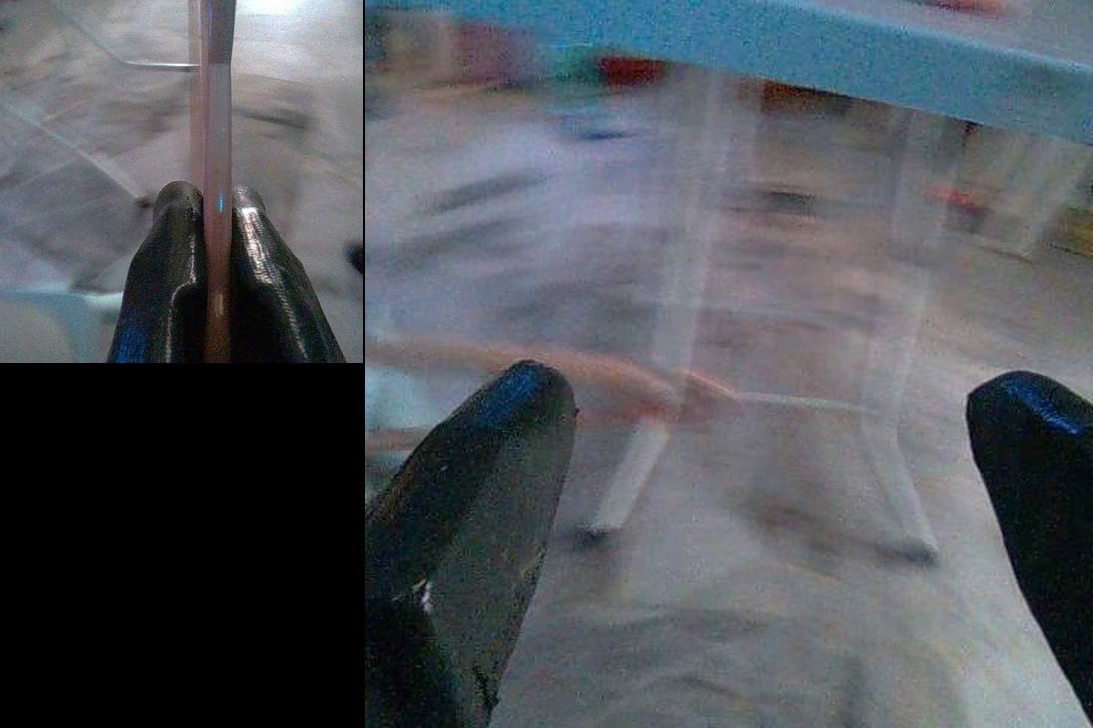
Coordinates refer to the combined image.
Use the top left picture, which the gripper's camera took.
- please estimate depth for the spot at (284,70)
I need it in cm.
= 91.0
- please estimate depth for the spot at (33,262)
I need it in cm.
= 88.0
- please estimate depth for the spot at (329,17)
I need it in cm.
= 95.0
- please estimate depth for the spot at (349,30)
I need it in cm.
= 91.3
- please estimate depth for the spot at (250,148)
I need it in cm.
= 84.3
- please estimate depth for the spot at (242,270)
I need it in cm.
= 6.1
